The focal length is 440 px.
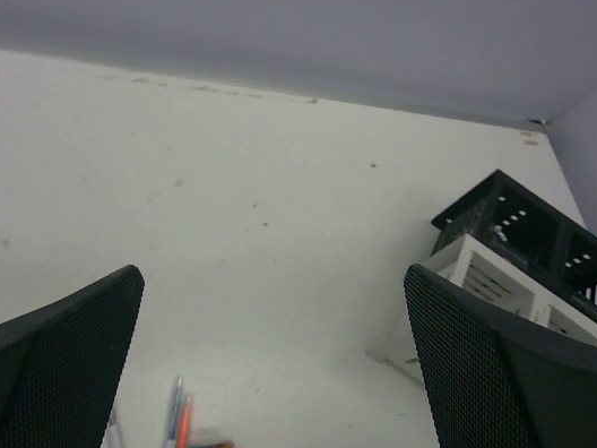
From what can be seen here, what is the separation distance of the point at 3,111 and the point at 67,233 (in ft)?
0.53

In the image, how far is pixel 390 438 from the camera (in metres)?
0.45

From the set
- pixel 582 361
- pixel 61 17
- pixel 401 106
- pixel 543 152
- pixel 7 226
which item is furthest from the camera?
pixel 543 152

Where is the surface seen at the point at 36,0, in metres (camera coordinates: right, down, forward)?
(-0.301, -0.256, 0.497)

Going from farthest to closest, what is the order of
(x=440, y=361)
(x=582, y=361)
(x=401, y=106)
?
(x=401, y=106), (x=440, y=361), (x=582, y=361)

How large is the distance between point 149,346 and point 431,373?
342mm

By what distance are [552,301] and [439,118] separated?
0.37 meters

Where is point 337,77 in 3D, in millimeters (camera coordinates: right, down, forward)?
(58, -219, 660)

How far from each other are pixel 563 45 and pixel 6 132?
2.455 feet

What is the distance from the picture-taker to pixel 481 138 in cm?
71.5

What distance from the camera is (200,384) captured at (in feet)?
1.35

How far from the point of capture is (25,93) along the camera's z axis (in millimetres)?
486

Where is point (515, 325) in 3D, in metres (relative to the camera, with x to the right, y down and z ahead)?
(0.047, 0.022, 0.096)

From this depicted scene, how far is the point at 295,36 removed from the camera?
0.59 meters

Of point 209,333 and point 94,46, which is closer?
point 209,333

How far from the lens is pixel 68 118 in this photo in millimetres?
489

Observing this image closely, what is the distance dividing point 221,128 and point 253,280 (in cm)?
20.2

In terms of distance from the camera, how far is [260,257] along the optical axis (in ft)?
1.61

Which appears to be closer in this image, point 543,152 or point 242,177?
point 242,177

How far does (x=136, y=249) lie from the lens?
1.469ft

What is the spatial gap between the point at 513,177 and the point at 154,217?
1.803 ft

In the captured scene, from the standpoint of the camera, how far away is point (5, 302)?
1.269ft

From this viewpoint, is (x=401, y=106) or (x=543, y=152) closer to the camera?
(x=401, y=106)
